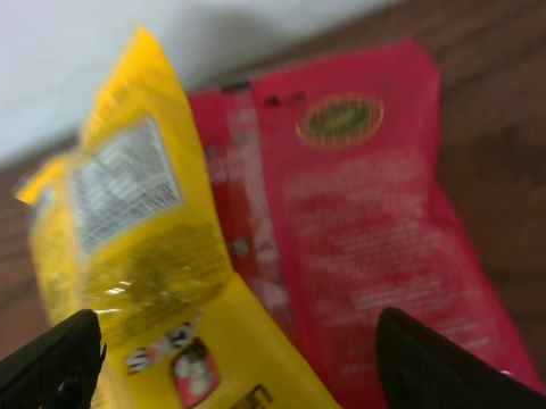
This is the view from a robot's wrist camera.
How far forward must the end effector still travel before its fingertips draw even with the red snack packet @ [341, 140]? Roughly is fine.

4 cm

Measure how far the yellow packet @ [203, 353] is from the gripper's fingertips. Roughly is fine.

1 cm

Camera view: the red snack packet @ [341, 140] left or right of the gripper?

right

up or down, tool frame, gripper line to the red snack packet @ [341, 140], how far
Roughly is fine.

up: 4 cm

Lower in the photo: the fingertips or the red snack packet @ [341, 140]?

the fingertips

